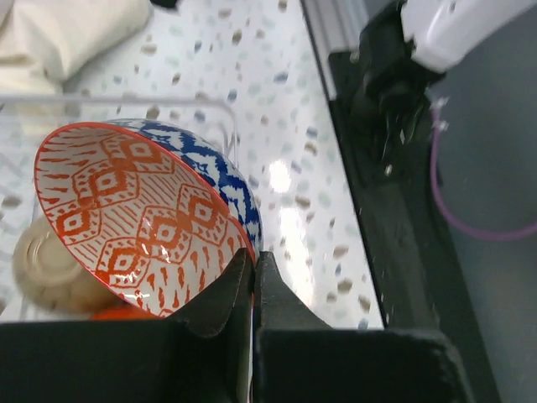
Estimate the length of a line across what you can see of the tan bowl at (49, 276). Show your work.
Real size ≈ 8.3 cm
Opposite edges: (19, 239), (85, 312)
Size in the image = √((85 − 19)² + (312 − 239)²) = 98 px
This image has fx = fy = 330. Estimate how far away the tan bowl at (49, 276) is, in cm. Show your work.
Distance = focal length × real size / size in the image = 330 × 8.3 / 98 = 27.9 cm
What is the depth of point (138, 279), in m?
0.180
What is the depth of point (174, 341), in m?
0.037
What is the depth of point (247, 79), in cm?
43.9
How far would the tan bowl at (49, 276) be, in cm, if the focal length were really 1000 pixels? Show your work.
Distance = focal length × real size / size in the image = 1000 × 8.3 / 98 = 84.7 cm
